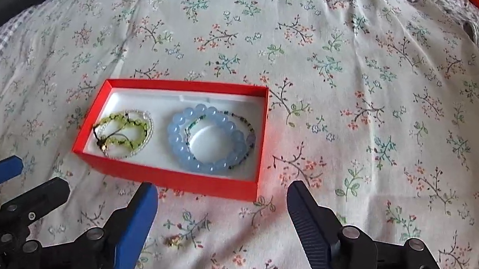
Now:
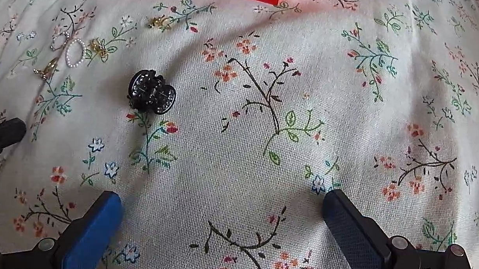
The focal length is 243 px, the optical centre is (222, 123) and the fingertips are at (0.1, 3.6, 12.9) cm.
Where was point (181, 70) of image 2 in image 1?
out of view
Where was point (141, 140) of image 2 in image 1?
out of view
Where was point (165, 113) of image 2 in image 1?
out of view
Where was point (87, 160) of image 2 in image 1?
out of view
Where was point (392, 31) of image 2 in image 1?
[351, 196]
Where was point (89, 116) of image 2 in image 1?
out of view
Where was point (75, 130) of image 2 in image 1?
out of view
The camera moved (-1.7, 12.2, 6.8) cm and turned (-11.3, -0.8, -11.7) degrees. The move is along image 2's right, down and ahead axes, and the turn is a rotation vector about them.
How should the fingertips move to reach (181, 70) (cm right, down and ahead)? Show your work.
Match in image 1: out of view, so can't triangulate
Estimated depth ≈ 13.3 cm
Right of the camera = (x - centre x) * depth / focal length = (181 - 222) * 13.3 / 243 = -2.2 cm
Down from the camera = (y - centre y) * depth / focal length = (70 - 123) * 13.3 / 243 = -2.9 cm
From the fingertips = (right, down, depth) - fingertips = (-2.2, -2.9, 13.3) - (0.1, 3.6, 12.9) = (-2.3, -6.5, 0.4) cm
Between the fingers? no
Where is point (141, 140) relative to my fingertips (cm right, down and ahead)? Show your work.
Match in image 1: out of view, so can't triangulate
Estimated depth ≈ 12.0 cm
Right of the camera ≈ -4.2 cm
Down from the camera ≈ 0.9 cm
From the fingertips = (right, down, depth) - fingertips = (-4.2, 0.9, 12.0) - (0.1, 3.6, 12.9) = (-4.3, -2.7, -0.9) cm
Between the fingers? no
